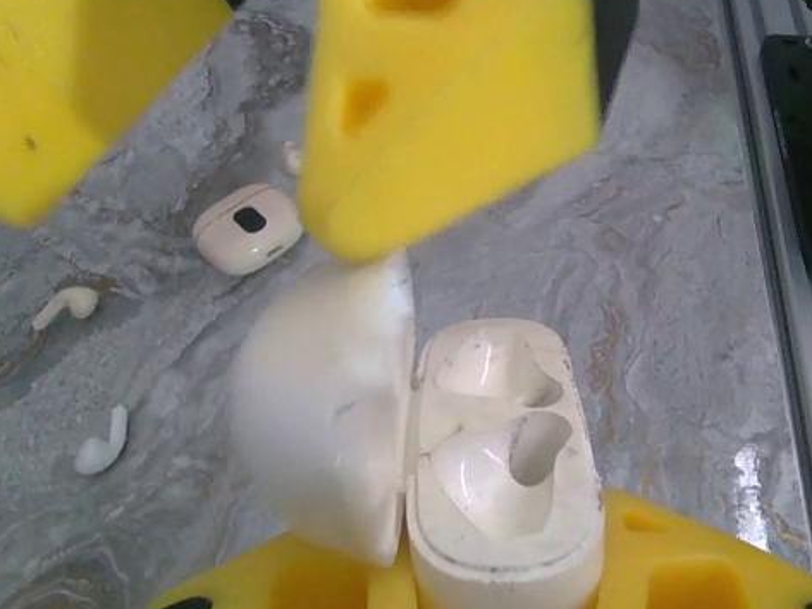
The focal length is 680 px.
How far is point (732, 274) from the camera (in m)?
0.348
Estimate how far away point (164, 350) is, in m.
0.325
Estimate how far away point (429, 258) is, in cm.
35.5
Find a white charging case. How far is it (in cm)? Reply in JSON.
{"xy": [498, 513], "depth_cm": 6.5}
